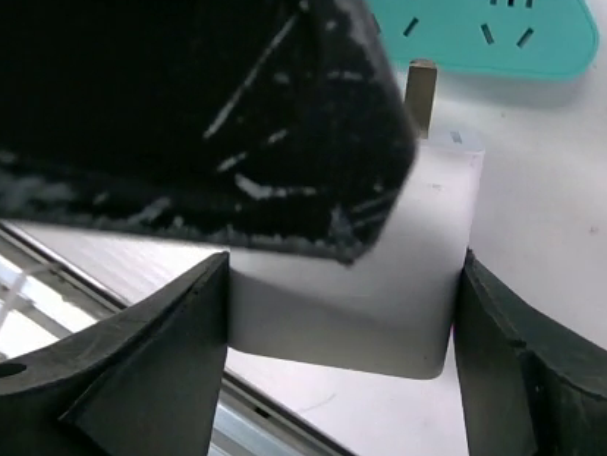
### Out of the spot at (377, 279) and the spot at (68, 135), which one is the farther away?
The spot at (377, 279)

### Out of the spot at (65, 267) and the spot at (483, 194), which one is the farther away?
The spot at (65, 267)

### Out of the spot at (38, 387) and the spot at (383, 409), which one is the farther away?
The spot at (383, 409)

